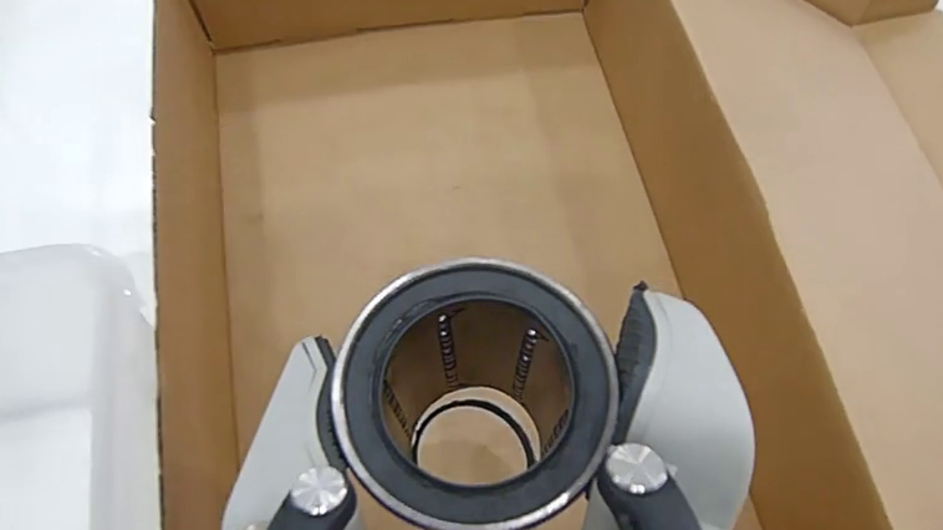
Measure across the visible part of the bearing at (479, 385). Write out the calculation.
Real size ≈ 5.0 cm
Opposite edges: (408, 522), (538, 274)
Apparent size = √((538 - 408)² + (522 - 274)²) = 280 px
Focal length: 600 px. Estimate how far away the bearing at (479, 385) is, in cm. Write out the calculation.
Depth = focal length · real size / apparent size = 600 · 5.0 / 280 = 10.7 cm
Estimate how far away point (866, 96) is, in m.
0.330
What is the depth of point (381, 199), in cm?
28.3
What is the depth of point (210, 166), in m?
0.267
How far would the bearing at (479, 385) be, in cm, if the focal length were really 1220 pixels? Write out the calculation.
Depth = focal length · real size / apparent size = 1220 · 5.0 / 280 = 21.8 cm
